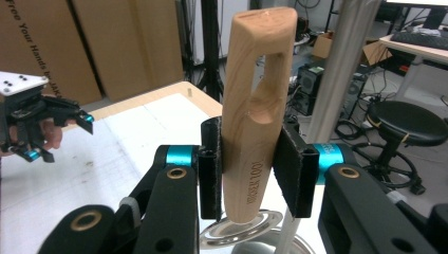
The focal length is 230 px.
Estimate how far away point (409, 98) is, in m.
2.087
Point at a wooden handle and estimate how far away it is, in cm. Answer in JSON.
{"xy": [263, 28], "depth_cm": 6.6}
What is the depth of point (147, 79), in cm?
208.8
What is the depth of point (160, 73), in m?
2.139
